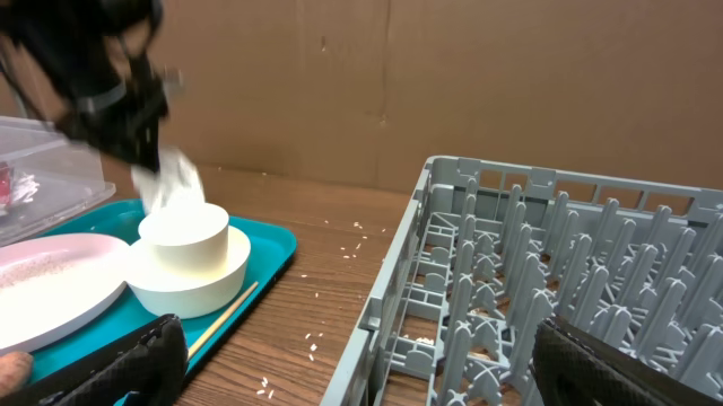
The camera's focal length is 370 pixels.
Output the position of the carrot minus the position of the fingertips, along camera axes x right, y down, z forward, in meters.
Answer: (-0.246, 0.089, 0.171)
